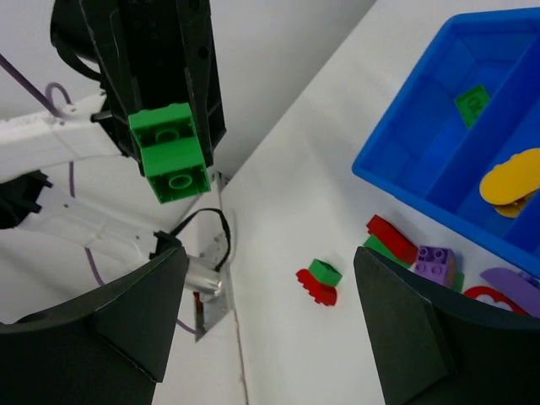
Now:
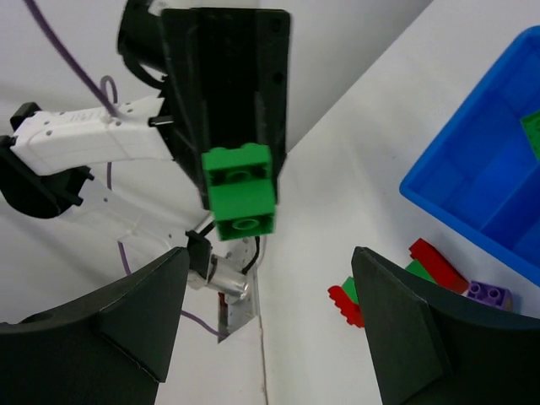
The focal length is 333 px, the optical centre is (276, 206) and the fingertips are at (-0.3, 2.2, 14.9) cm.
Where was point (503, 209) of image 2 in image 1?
[441, 176]
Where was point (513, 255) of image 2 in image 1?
[456, 218]
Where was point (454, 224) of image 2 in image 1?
[402, 196]
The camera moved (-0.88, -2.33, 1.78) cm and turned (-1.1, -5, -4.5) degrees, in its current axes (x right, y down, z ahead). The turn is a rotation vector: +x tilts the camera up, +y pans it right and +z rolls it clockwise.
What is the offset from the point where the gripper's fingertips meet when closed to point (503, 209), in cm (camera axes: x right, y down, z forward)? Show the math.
In image 1: (441, 176)
Lens distortion: small
With the camera's turn undone = (441, 176) rotated by (1.1, 5, 4.5) degrees = (481, 183)
Disparity in y = 183 - 209 = -26 px
Pixels from centre = 183 - 206 = -23 px
Depth = (focal length · move down - pixels from centre · move ahead) / disparity = (333 · (-2.33) - (-23) · 1.78) / (-26) = (-775.89 - (-40.94)) / (-26) = -734.95 / (-26) = 28.3 cm
Right of the camera ≈ 19.6 cm
Down from the camera ≈ 0.3 cm
From the fingertips = (right, down, depth) - fingertips = (19.6, 0.3, 28.3) - (-0.3, 2.2, 14.9) = (19.9, -1.9, 13.4) cm
Would closing now pinch that exact spot? no
